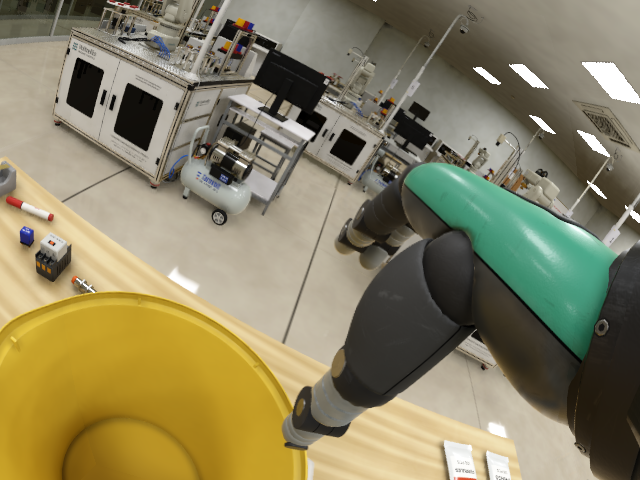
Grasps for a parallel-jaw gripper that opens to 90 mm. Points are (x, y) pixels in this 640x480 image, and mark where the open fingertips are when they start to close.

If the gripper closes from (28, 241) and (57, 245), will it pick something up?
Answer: No

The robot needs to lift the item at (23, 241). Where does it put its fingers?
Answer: [[16, 240], [38, 239]]

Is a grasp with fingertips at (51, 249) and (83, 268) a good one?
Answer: No

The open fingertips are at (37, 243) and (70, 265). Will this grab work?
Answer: Yes

